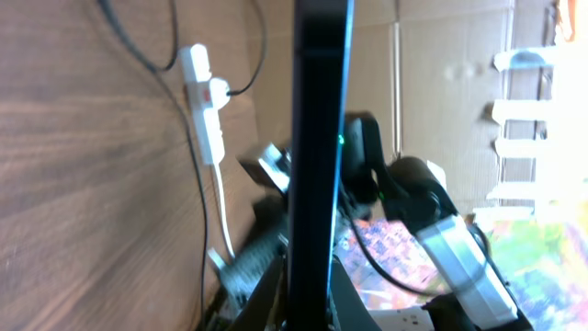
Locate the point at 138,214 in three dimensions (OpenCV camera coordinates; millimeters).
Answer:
(-190, 59, 361)

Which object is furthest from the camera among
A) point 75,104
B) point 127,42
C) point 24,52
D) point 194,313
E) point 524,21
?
point 524,21

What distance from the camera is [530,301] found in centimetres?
101.2

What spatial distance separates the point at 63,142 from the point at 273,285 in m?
0.29

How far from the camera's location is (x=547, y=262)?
0.97 m

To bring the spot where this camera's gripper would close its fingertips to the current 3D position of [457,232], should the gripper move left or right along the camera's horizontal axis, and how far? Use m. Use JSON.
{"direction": "right", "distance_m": 0.189}

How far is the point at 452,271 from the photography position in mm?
364

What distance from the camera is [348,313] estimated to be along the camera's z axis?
6.1 cm

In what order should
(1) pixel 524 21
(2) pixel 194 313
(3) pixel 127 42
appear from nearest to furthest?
(3) pixel 127 42
(2) pixel 194 313
(1) pixel 524 21

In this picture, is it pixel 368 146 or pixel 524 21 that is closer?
pixel 368 146

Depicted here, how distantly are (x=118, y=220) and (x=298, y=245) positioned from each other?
0.33m

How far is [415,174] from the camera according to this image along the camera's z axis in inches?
12.88

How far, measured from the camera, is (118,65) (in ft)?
1.12

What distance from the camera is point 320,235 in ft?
0.20

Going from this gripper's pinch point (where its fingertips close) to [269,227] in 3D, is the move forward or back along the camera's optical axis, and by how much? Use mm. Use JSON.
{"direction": "forward", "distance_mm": 181}

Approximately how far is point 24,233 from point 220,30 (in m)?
0.58

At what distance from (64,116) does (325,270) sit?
12.00 inches

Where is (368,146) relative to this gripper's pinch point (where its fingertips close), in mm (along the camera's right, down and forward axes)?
(82, -55, 231)

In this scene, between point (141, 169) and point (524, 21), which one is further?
point (524, 21)

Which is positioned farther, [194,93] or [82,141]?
[194,93]

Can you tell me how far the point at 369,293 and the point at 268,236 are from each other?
35.76 inches

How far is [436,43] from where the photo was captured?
83.9cm

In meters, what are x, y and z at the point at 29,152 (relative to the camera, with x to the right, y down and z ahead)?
(-0.212, -0.011, 0.236)

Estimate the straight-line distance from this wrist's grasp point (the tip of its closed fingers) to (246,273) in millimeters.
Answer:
190

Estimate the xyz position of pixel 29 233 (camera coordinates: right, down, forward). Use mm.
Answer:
(-208, 53, 232)

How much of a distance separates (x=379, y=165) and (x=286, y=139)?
0.65m

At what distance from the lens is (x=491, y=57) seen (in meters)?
0.83
